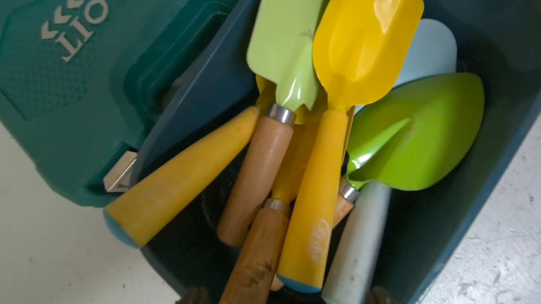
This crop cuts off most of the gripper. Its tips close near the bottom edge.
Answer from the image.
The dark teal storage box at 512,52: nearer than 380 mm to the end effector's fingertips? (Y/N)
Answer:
Y
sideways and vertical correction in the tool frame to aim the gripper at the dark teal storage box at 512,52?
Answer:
137 mm to the right, 73 mm up
